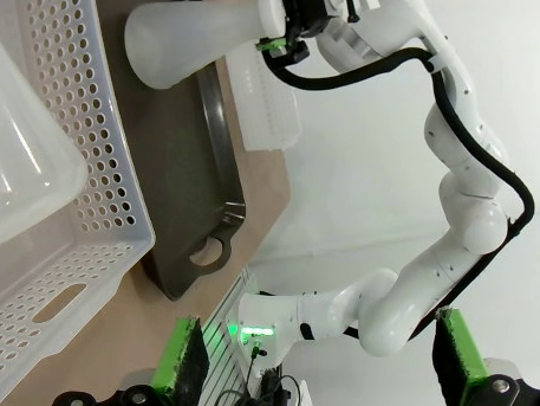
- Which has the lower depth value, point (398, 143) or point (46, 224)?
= point (46, 224)
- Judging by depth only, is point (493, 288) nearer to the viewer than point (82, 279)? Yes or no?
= No.
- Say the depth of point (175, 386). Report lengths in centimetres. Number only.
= 10.3
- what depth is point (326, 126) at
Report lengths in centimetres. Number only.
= 177.8
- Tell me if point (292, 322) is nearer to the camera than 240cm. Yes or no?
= Yes.
